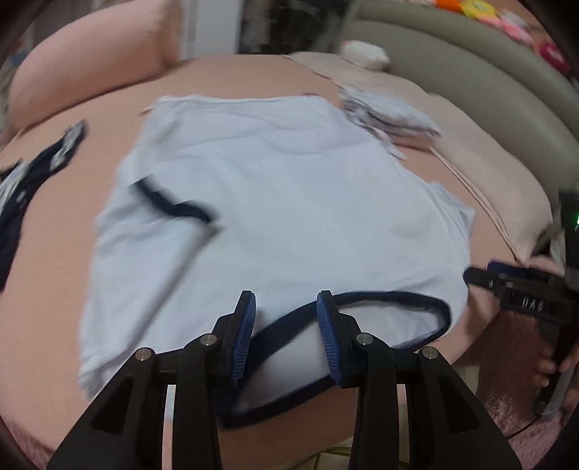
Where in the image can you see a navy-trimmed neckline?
(362, 318)

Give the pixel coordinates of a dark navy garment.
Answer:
(33, 181)

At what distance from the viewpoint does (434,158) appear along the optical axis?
37.5 centimetres

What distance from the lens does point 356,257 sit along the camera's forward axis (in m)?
0.18

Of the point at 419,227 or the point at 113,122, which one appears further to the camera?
the point at 113,122

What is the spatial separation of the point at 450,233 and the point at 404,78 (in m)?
0.97

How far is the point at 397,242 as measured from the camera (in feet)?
0.63

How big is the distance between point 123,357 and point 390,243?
0.783 ft

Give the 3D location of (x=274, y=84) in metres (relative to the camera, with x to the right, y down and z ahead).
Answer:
(-0.027, -0.434, 0.506)

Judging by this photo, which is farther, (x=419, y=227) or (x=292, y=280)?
(x=419, y=227)

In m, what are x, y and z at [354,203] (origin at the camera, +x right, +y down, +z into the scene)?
(0.071, -0.037, 0.215)

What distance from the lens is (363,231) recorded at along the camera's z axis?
0.20 metres

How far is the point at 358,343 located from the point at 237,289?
10.0 centimetres

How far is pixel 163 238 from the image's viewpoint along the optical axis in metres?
0.16

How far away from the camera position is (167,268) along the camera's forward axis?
147 mm

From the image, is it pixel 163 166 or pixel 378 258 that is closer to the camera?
pixel 378 258

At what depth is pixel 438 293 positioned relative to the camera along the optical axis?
164 mm

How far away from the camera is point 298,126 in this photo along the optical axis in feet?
1.08

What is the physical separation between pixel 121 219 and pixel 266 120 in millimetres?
273
